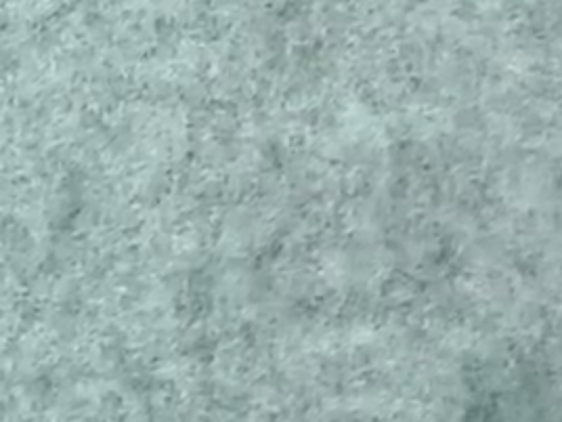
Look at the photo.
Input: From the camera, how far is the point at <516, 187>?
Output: About 15.0 cm from the camera.
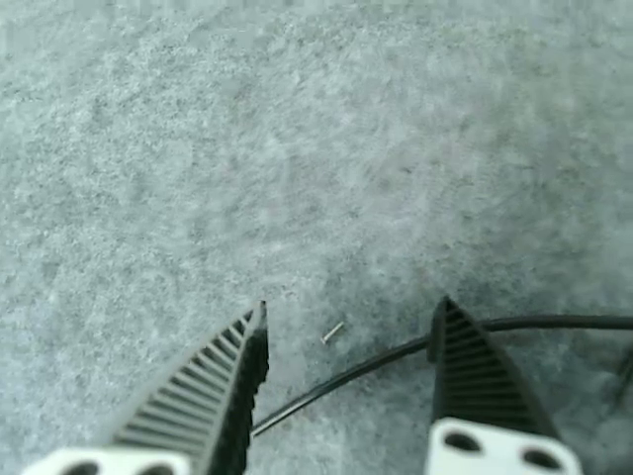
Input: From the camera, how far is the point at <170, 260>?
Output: About 15.8 cm from the camera.
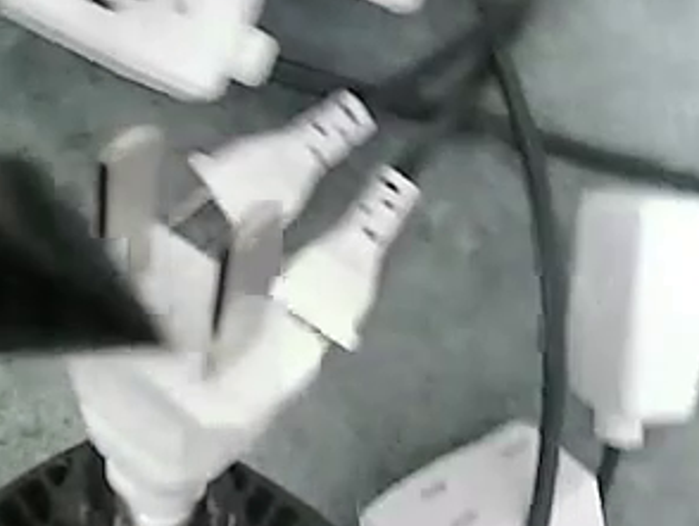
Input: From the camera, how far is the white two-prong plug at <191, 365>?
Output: About 9.9 cm from the camera.
